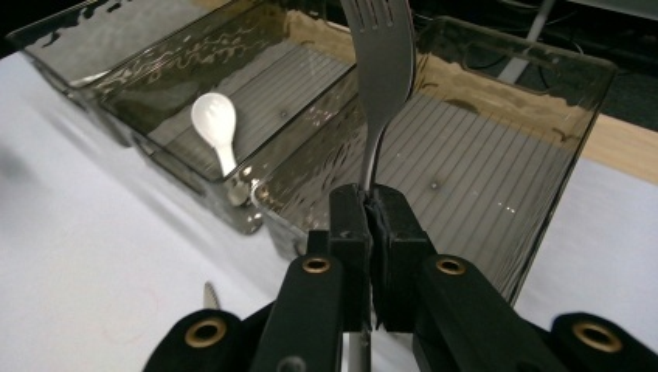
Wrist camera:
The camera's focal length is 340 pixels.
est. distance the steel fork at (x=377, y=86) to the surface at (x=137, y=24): 47.6 cm
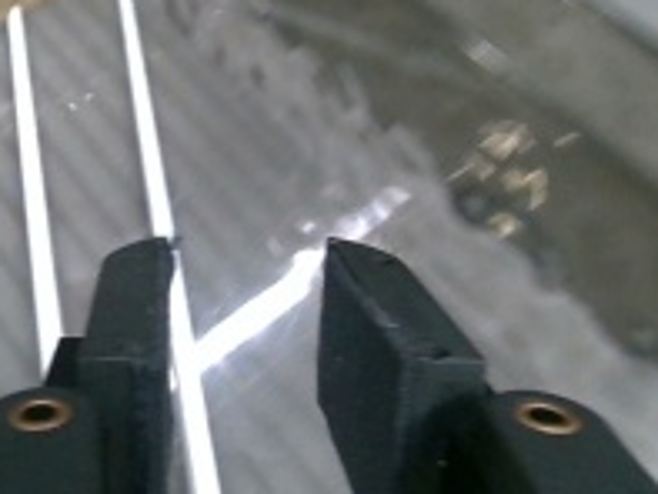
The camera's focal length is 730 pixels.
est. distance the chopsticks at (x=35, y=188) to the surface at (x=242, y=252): 6.5 cm
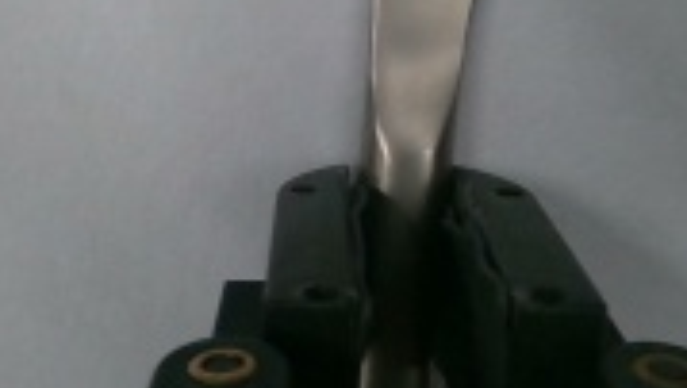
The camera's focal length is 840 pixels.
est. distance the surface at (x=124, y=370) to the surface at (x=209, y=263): 1.9 cm
